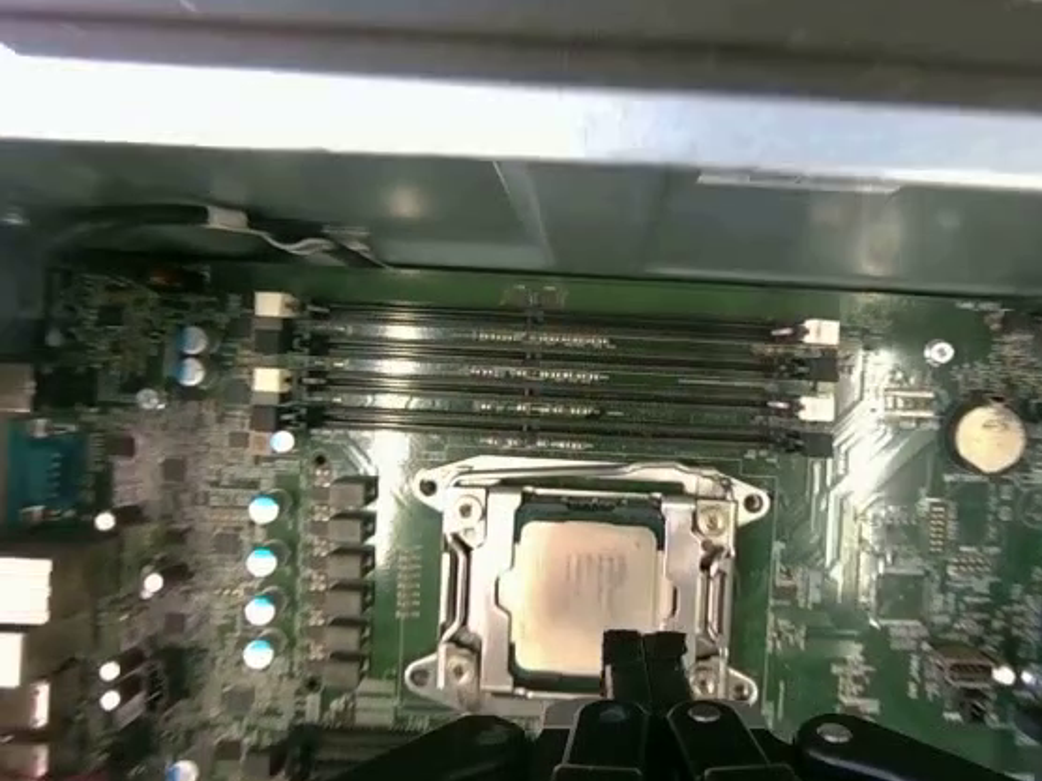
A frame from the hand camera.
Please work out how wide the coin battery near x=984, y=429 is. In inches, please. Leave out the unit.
0.8
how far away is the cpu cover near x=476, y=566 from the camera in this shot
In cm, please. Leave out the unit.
21.0
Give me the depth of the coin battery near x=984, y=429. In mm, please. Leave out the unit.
211
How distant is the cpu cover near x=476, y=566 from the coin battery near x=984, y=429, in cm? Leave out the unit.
14.9
